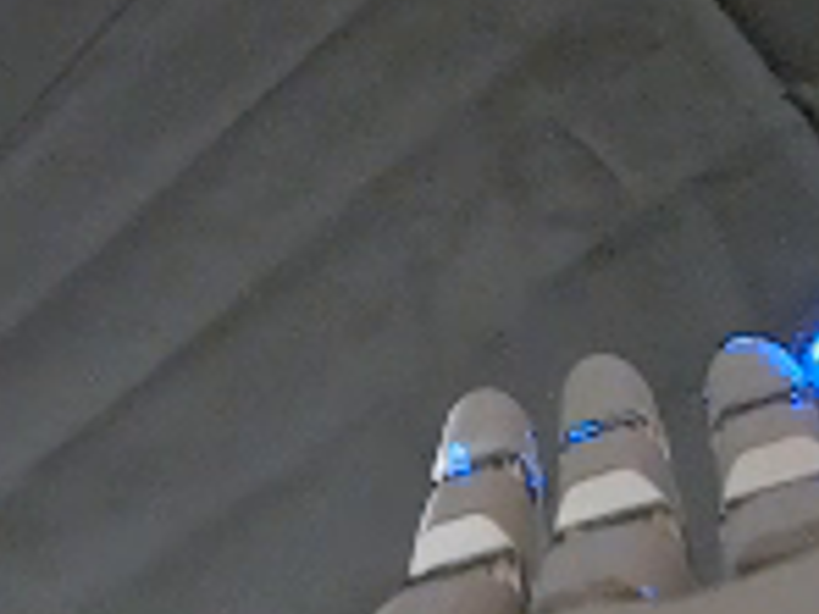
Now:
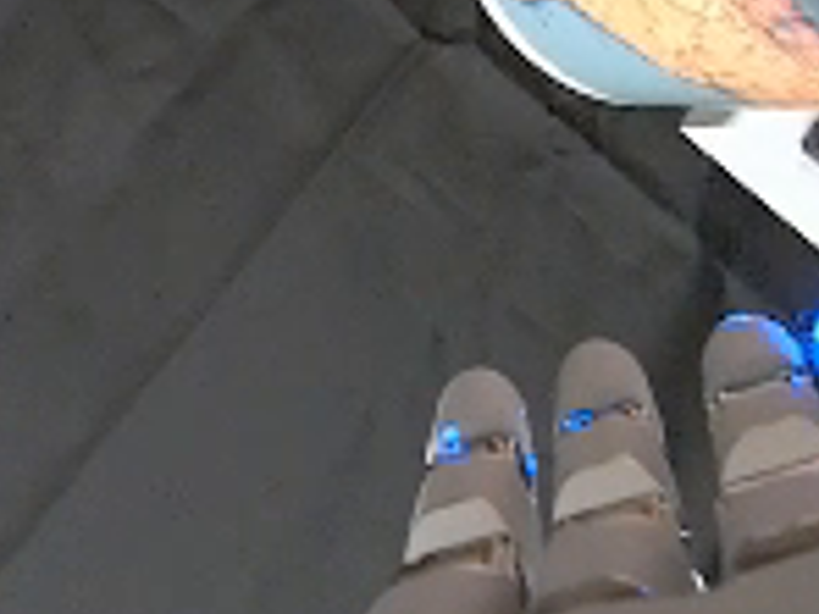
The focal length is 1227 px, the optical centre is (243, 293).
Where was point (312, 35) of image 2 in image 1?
[759, 223]
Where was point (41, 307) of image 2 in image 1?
[399, 427]
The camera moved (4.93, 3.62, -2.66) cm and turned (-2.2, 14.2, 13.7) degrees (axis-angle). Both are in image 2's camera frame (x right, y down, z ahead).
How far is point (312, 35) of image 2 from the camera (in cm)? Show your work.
In image 1: (759, 223)
Lens distortion: small, but non-square pixels can throw off triangulation
Depth: about 73.7 cm
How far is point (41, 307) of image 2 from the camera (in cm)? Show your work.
In image 1: (399, 427)
Lens distortion: small, but non-square pixels can throw off triangulation
Depth: about 77.3 cm
